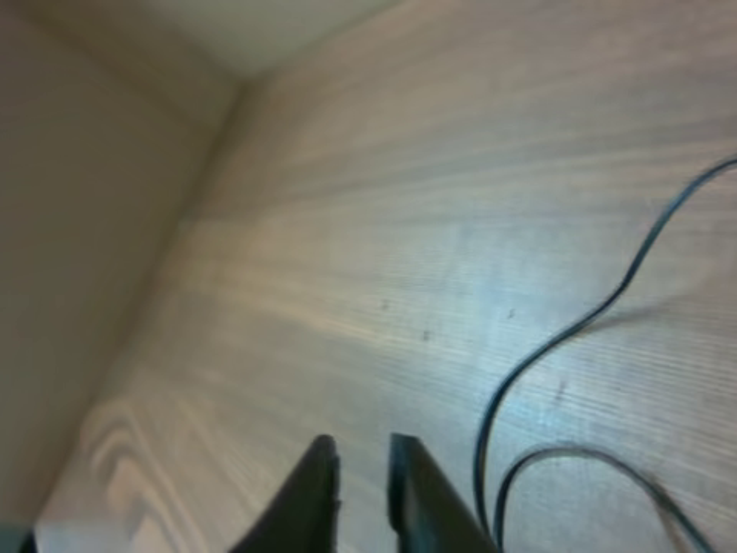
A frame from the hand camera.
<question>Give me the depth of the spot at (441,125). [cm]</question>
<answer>About 42.1 centimeters.</answer>
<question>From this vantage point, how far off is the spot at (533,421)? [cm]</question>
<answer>About 26.0 centimeters.</answer>
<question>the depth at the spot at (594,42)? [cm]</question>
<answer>About 33.6 centimeters.</answer>
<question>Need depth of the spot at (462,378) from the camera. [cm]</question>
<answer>About 30.3 centimeters.</answer>
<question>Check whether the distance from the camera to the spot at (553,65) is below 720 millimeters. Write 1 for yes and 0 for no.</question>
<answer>1</answer>
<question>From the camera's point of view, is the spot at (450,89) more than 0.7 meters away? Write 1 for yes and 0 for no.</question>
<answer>0</answer>
